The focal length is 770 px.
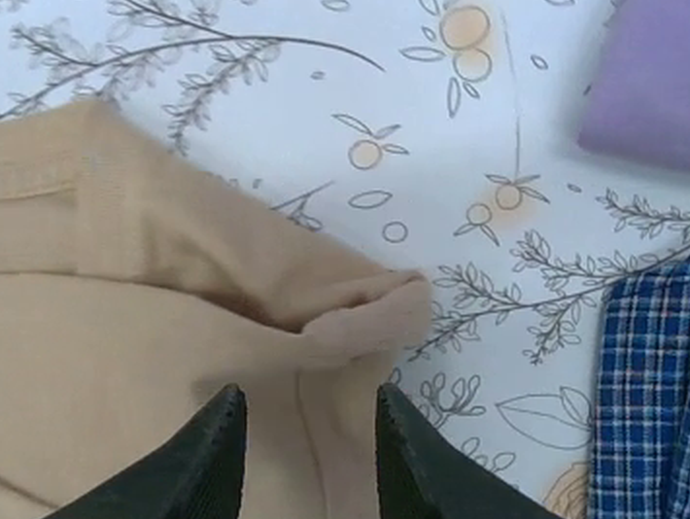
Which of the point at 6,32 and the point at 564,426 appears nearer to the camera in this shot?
the point at 564,426

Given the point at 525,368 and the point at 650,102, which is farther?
the point at 525,368

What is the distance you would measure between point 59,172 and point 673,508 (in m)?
0.189

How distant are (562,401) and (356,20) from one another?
117 mm

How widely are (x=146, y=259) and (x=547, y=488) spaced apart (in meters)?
0.125

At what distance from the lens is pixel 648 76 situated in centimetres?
17.9

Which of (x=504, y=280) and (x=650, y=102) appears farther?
(x=504, y=280)

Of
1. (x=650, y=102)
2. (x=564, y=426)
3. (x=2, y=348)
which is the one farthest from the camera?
(x=2, y=348)

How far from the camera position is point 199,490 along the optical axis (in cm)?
9.1

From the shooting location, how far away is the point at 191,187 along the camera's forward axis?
202mm

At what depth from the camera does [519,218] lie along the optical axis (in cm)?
20.6

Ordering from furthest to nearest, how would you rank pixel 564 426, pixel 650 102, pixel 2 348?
pixel 2 348 → pixel 564 426 → pixel 650 102

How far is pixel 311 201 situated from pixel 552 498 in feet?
0.342

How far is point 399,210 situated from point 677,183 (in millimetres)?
72

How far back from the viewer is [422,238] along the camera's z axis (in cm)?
20.9

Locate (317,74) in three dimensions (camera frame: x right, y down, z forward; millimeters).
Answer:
(-8, -51, 213)

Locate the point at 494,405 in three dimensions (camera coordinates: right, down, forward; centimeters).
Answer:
(4.0, 4.0, 20.7)

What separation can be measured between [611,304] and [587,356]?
16 millimetres

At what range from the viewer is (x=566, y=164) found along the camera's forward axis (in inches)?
8.04

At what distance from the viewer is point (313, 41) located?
214mm

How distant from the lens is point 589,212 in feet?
0.667

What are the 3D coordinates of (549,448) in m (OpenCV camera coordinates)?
(0.055, 0.051, 0.205)

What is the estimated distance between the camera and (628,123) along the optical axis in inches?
7.13
